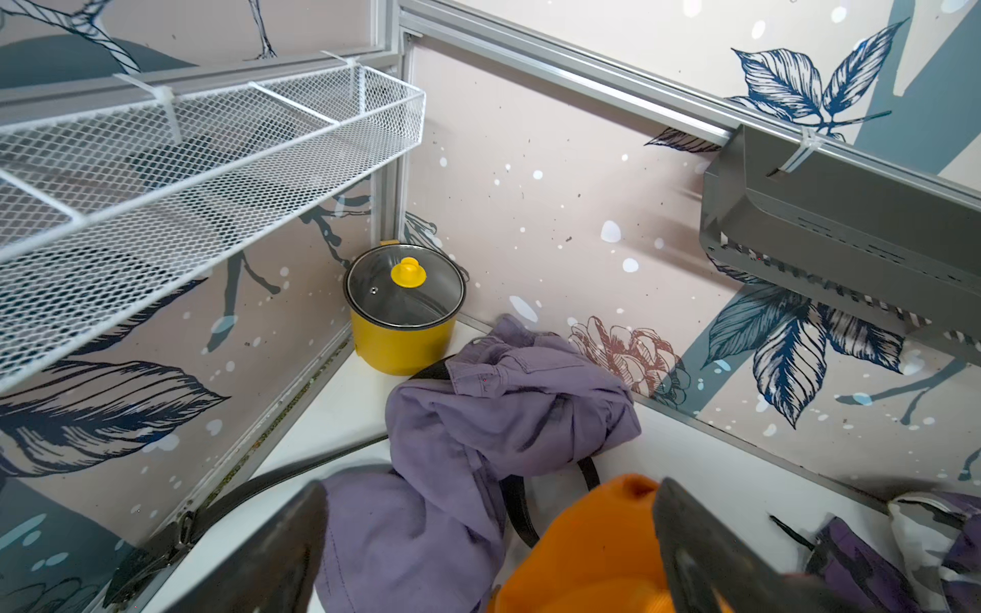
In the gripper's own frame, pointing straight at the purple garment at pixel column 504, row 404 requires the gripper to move down.
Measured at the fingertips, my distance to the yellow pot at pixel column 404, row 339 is 38 centimeters.
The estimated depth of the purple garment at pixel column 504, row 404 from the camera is 43 centimeters.
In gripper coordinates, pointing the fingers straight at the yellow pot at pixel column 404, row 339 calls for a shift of 11 centimeters left and 16 centimeters down.
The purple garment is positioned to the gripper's right.
